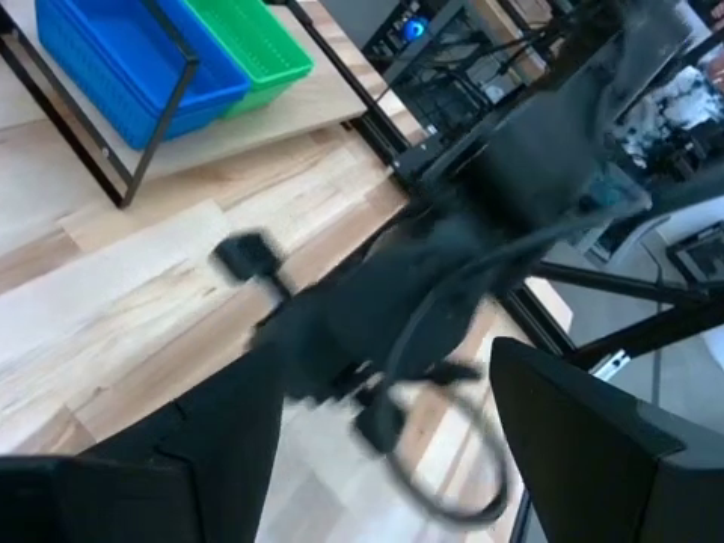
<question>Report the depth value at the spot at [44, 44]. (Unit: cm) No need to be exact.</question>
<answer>around 39 centimeters</answer>
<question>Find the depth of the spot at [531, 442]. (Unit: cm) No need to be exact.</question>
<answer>around 9 centimeters</answer>
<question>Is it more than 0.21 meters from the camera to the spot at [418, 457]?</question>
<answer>yes</answer>
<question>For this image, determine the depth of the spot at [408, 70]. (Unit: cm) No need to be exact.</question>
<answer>around 249 centimeters</answer>
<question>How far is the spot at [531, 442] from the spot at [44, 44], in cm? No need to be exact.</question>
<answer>around 48 centimeters</answer>
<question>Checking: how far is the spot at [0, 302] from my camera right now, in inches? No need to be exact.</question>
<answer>around 13 inches</answer>
